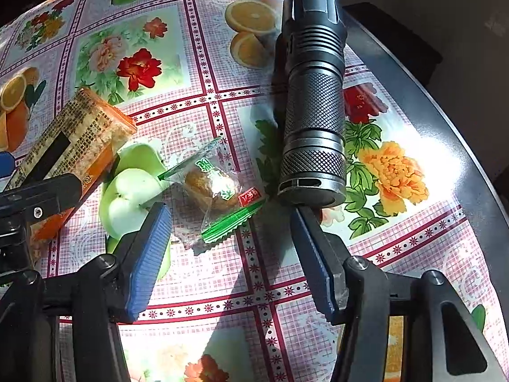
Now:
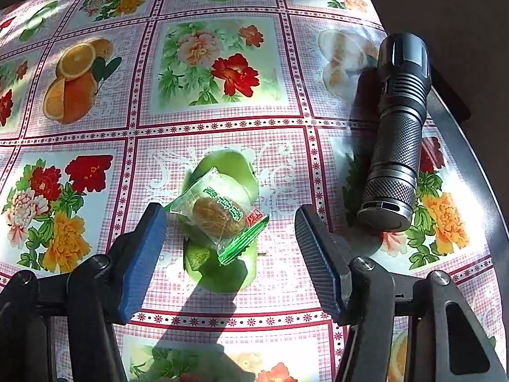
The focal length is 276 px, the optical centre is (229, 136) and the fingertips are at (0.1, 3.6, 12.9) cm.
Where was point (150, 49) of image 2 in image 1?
[68, 65]
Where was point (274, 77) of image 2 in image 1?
[176, 62]
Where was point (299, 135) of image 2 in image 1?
[202, 114]
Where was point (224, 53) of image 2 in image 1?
[128, 51]
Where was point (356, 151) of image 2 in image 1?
[269, 117]
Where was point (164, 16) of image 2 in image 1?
[80, 31]
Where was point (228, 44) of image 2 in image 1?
[133, 42]
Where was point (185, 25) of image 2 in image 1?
[96, 35]
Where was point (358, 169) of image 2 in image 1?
[273, 135]
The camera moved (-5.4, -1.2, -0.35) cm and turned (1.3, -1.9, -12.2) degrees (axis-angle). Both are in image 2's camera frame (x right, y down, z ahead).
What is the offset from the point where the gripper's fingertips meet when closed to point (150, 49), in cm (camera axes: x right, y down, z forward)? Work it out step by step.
Same point in image 1: (68, 65)
Lens distortion: too large to triangulate
Estimated depth ≈ 22.1 cm
Right of the camera ≈ -6.7 cm
Down from the camera ≈ -7.5 cm
Offset = (right, down, depth) - fingertips = (-6.7, -7.5, 22.1) - (0.1, 3.6, 12.9) = (-6.8, -11.1, 9.2) cm
Between the fingers? no
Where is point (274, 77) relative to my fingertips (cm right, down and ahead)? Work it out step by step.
Same point in image 1: (176, 62)
Lens distortion: small
Without the rotation = (176, 62) rotated by (-1.3, 1.9, 12.2) degrees = (202, 61)
Parallax in x = 202 - 274 = -72 px
Pixels from centre = 202 - 229 = -27 px
Depth = (focal length * move right - pixels from centre * move ahead) / parallax = (276 * (-5.4) - (-27) * (-0.35)) / (-72) = (-1490.4 - 9.45) / (-72) = -1499.85 / (-72) = 20.8 cm
Right of the camera ≈ 3.5 cm
Down from the camera ≈ -4.6 cm
Offset = (right, down, depth) - fingertips = (3.5, -4.6, 20.8) - (0.1, 3.6, 12.9) = (3.4, -8.2, 7.9) cm
Between the fingers? no
